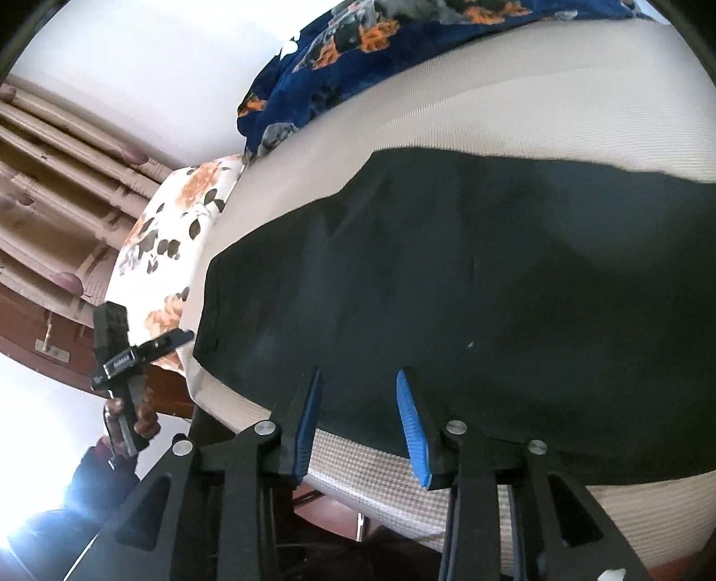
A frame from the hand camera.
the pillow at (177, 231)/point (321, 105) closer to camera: point (321, 105)
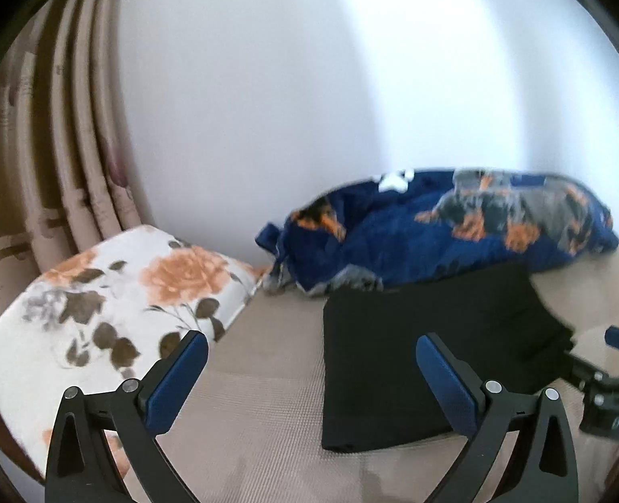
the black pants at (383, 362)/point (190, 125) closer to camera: the black pants at (383, 362)
